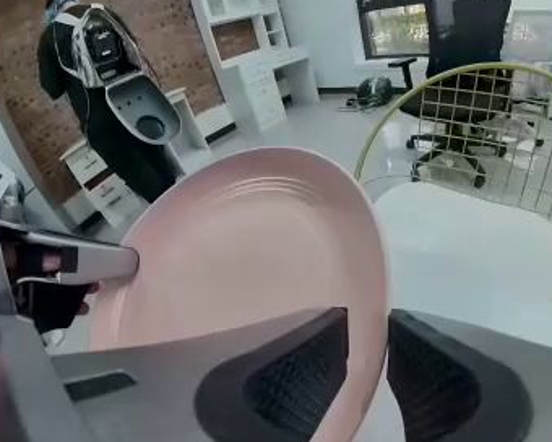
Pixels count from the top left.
<question>I need the actual distance from the plate @ (237,255) to point (288,186), not the on-screen one. Answer in a sentence.</question>
<answer>They're about 5.9 centimeters apart.</answer>
<question>What depth would a depth sensor at the camera report for the plate @ (237,255)? Tell me briefly.</question>
<answer>Roughly 17.8 centimeters from the viewpoint.</answer>
<question>Is the camera closer to point (288,116) than to point (288,186)?</question>
<answer>nope</answer>
<question>Check whether point (398,161) lies at a greater depth than point (325,101).</question>
<answer>nope</answer>
<question>Depth to point (273,233), please. Answer in a sentence.</question>
<answer>I'd say 16.9 centimeters.</answer>
